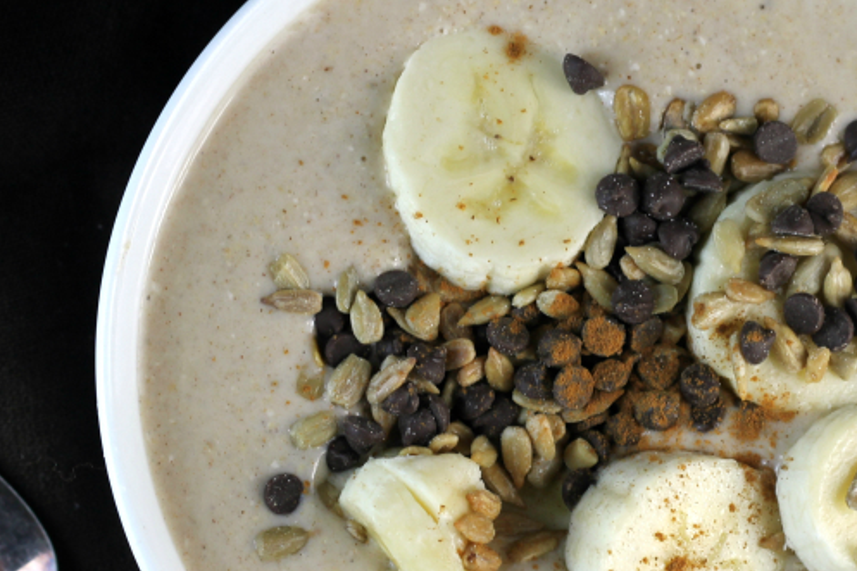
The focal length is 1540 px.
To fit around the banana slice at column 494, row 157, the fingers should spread 3.0 cm.
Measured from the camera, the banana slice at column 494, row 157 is 20.1 cm away.
